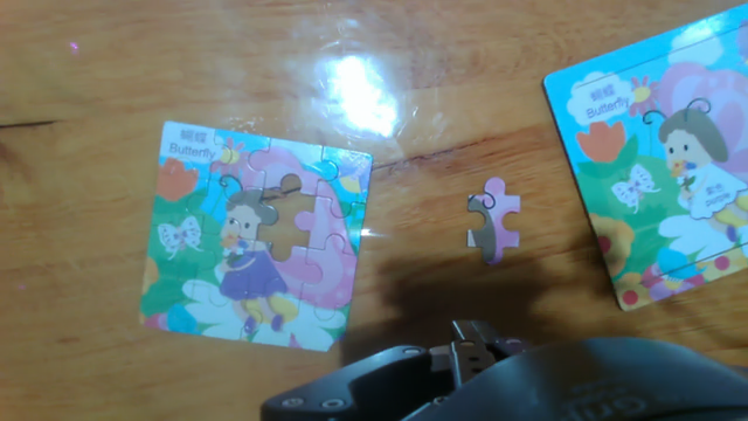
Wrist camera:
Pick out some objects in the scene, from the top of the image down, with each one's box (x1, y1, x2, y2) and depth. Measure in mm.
butterfly picture board: [545, 5, 748, 311]; 313 mm
butterfly picture board: [140, 122, 373, 351]; 310 mm
pink puzzle piece: [249, 144, 323, 195]; 308 mm
pink puzzle piece: [468, 178, 520, 264]; 315 mm
pink puzzle piece: [295, 196, 354, 255]; 311 mm
pink puzzle piece: [300, 235, 358, 309]; 313 mm
pink puzzle piece: [273, 246, 323, 297]; 312 mm

